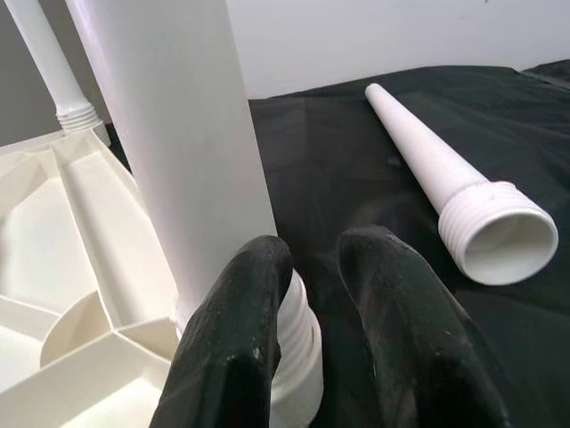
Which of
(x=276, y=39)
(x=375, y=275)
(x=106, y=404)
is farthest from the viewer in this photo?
(x=276, y=39)

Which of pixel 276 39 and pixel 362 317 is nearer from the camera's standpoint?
pixel 362 317

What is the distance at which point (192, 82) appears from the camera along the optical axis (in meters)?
0.088

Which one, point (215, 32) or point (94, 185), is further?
point (94, 185)

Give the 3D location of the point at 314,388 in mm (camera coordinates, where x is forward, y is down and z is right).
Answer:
(132, 66, 12)

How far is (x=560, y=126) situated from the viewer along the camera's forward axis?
0.382 m

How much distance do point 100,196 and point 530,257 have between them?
345 mm

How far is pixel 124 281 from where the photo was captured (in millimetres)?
226

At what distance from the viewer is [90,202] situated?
33.5 cm

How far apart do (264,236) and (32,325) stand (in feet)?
0.619

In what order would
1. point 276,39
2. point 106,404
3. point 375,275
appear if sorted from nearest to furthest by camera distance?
point 375,275 → point 106,404 → point 276,39

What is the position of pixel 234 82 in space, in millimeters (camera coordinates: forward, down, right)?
(93, -33, -13)

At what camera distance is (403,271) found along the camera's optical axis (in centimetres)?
7.0

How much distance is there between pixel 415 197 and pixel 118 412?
24.0cm

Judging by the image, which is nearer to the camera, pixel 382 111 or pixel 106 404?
pixel 106 404

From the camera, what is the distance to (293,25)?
0.512 metres

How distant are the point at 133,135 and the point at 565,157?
1.230 ft

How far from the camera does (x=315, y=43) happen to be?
52.0cm

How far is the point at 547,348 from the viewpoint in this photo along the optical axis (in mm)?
161

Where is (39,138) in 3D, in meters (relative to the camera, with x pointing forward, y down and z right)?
(0.445, -0.087, -0.303)

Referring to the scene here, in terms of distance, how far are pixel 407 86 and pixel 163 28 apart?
20.58 inches

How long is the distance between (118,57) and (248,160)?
0.040 m

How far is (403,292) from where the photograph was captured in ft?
0.218
